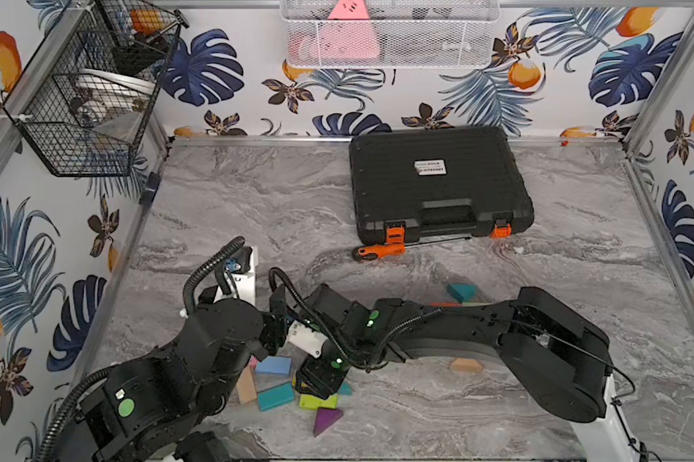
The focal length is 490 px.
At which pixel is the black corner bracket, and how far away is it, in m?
(154, 178), 1.163 m
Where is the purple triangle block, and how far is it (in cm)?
(325, 418), 81.6 cm
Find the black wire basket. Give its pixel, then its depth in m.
(80, 106), 0.849 m
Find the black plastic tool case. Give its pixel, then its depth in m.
(413, 182), 1.085 m
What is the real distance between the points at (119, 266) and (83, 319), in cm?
14.6
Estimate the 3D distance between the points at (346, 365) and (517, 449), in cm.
32.0
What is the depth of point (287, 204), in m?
1.124
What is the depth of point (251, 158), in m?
1.208
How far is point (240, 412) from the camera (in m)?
0.835
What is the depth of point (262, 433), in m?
0.819
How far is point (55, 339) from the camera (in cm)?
86.9
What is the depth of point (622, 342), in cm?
91.5
